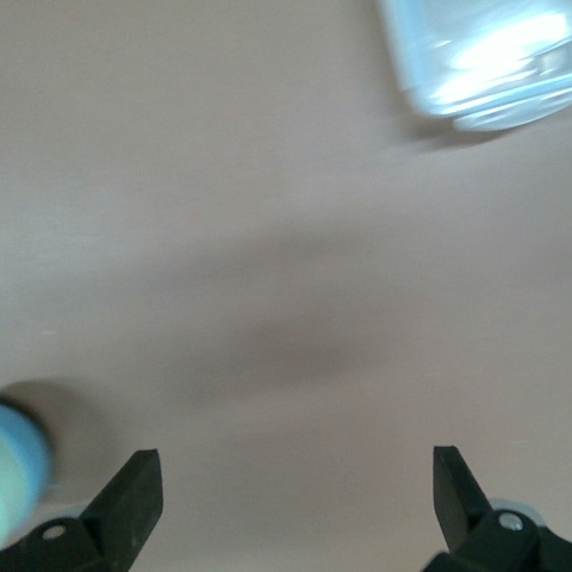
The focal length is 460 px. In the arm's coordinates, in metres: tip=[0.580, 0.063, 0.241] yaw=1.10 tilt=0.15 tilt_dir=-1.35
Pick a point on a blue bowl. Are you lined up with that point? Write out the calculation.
Blue bowl: pixel (24, 445)
Where the gripper would land: (344, 300)
Offset right in the image: about -0.288 m
Offset up in the image: about -0.131 m
Image right, in the arm's axes = (cos(yaw), sin(yaw)) = (cos(1.10), sin(1.10)) = (0.454, 0.891)
Image up, in the arm's axes = (-sin(yaw), cos(yaw)) = (-0.891, 0.454)
Move = offset right * image right + offset up * image up = -0.288 * (0.454, 0.891) + (-0.131) * (-0.891, 0.454) = (-0.014, -0.316) m
New position = tip + move = (0.580, 0.063) + (-0.014, -0.316) = (0.566, -0.253) m
Length of the move = sqrt((-0.014)^2 + (-0.316)^2) = 0.316 m
Lined up (within 0.02 m)? 0.316 >= 0.02, so no
